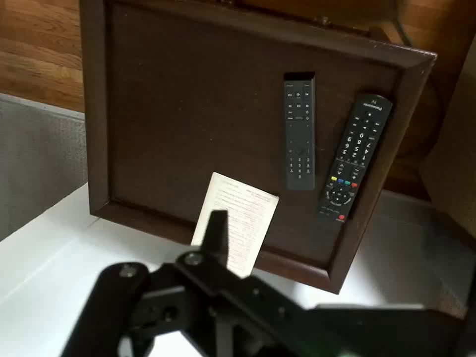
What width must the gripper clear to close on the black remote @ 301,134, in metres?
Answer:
Roughly 0.04 metres.
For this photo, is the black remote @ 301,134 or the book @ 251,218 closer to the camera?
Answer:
That would be the black remote.
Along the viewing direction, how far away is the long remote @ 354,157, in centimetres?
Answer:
The depth is 54 centimetres.
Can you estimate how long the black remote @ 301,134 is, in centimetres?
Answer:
Looks like 18 centimetres.
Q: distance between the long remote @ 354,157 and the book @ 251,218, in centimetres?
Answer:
Somewhere around 21 centimetres.
